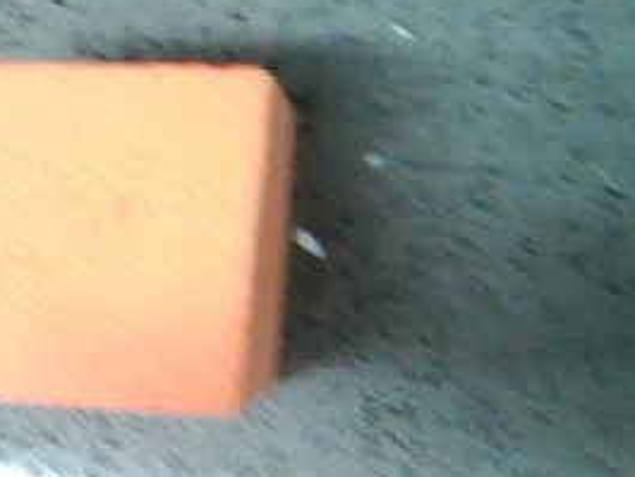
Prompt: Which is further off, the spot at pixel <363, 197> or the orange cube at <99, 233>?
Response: spot at pixel <363, 197>

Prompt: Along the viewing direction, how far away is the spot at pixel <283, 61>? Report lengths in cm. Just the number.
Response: 26.1

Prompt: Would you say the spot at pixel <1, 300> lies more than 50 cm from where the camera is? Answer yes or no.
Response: no

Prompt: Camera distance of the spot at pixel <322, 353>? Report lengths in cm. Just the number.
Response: 25.7

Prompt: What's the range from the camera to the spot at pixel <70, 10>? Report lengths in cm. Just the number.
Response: 26.4

